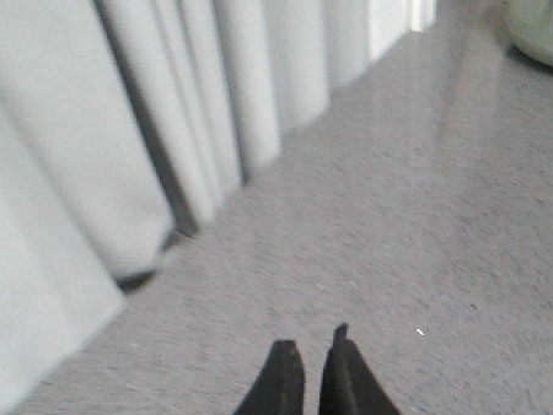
deeper object, pixel column 12, row 267 vs pixel column 391, row 68: Pixel column 391, row 68.
pixel column 548, row 65 range from camera: 75.1 centimeters.
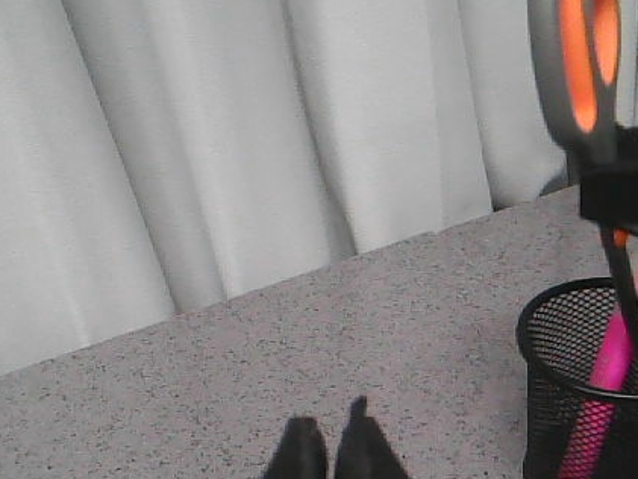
deeper object, pixel column 622, row 81 vs pixel column 228, row 44: Pixel column 622, row 81.
pixel column 291, row 316 range from camera: 54.6 centimeters.
